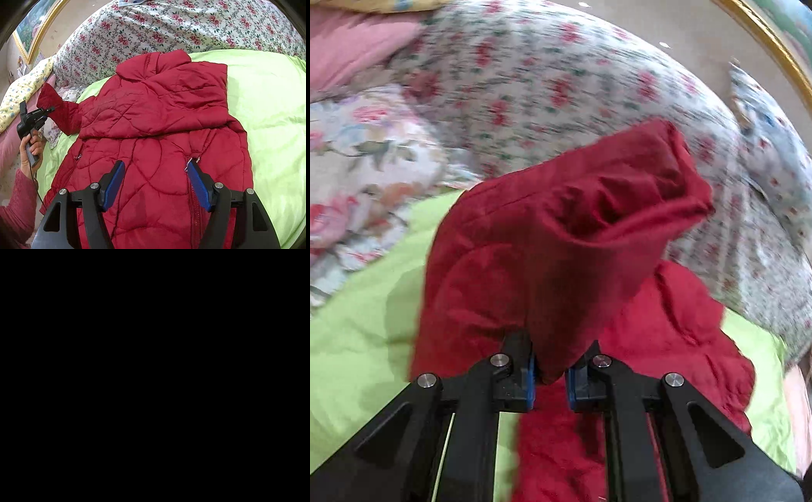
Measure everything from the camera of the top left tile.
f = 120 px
camera range to the point at x=116, y=118 (metres) = 0.273
camera-to-point at x=166, y=150 distance (metres) = 0.207
dist the point at x=84, y=142 to the point at x=241, y=184 (metres) = 0.391
shallower of the point at x=84, y=142 and the point at x=185, y=100 = point at x=185, y=100
distant one of the point at x=194, y=125, the point at x=135, y=128 = point at x=135, y=128
camera-to-point at x=241, y=184 distance (metres) = 0.100
the point at x=194, y=125–the point at x=166, y=150 distance (metres) = 0.066
